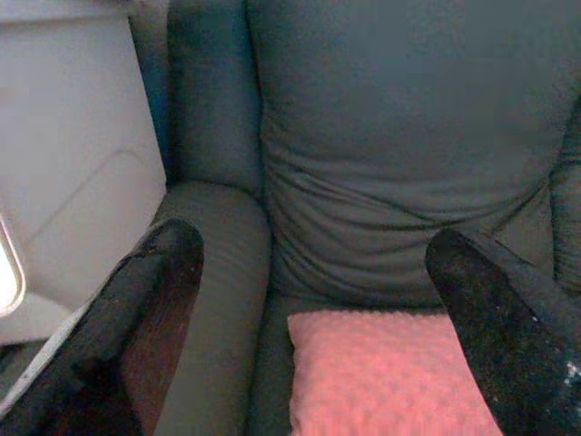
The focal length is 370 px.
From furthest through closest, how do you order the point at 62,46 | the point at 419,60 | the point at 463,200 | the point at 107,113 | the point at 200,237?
the point at 463,200
the point at 419,60
the point at 107,113
the point at 62,46
the point at 200,237

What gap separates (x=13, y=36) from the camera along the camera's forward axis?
8.99 inches

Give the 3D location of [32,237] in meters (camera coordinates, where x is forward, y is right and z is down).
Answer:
(0.234, -0.170, 0.012)

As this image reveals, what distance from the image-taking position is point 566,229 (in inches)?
24.10

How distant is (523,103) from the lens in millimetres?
500

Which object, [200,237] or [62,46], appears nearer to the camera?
[200,237]

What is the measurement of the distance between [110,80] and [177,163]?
23.0cm

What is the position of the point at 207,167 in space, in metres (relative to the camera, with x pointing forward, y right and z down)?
(0.593, -0.145, -0.083)

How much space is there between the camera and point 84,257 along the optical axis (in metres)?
0.312

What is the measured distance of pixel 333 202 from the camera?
536 millimetres

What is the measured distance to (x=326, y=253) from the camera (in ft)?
1.809

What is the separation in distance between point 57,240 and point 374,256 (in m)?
0.401

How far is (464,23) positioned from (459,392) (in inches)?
16.99

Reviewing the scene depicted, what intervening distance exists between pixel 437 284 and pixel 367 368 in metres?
0.302

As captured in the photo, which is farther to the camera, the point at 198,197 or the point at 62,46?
the point at 198,197

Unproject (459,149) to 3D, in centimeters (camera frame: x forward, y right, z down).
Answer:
(51.0, 22.4, -9.6)

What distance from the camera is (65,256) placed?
280mm

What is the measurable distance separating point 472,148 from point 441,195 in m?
0.076

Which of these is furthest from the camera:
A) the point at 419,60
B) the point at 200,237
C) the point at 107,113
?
the point at 419,60

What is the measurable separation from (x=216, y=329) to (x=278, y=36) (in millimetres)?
382

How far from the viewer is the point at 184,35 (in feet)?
1.817

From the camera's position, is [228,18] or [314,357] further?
[228,18]

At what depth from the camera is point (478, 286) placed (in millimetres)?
79
